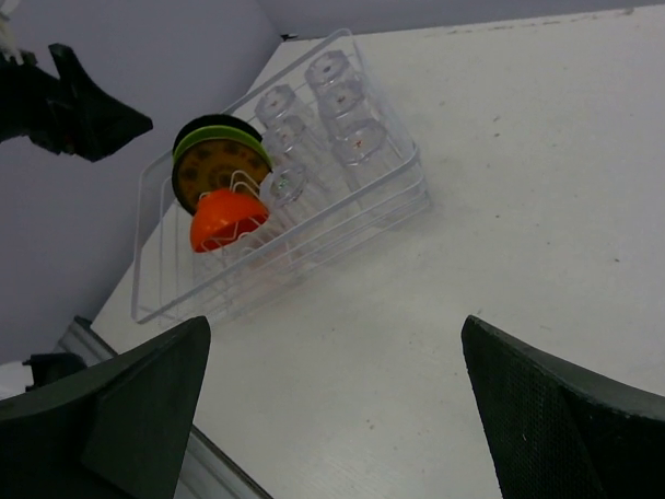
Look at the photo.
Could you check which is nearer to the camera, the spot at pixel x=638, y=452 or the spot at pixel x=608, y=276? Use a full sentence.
In this photo, of the spot at pixel x=638, y=452 and the spot at pixel x=608, y=276, the one closer to the camera is the spot at pixel x=638, y=452.
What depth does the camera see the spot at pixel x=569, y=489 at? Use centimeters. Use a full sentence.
Relative to the camera, the spot at pixel x=569, y=489 sits at a depth of 7.8 centimetres.
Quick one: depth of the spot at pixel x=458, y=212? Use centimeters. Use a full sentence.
The spot at pixel x=458, y=212 sits 50.0 centimetres from the camera.
